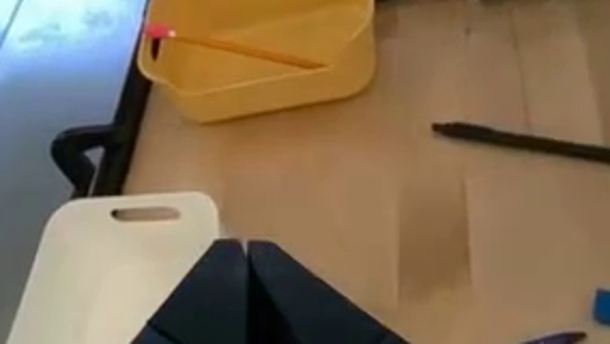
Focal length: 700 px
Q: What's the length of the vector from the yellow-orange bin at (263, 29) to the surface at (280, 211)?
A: roughly 21.5 cm
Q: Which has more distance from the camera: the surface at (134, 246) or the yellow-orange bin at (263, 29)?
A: the yellow-orange bin at (263, 29)
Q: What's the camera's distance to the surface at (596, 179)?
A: roughly 51.6 cm
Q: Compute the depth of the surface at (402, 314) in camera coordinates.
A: roughly 48.8 cm
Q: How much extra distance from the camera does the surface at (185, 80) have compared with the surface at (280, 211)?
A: roughly 9.9 cm
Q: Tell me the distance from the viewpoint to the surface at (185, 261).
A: roughly 54.1 cm
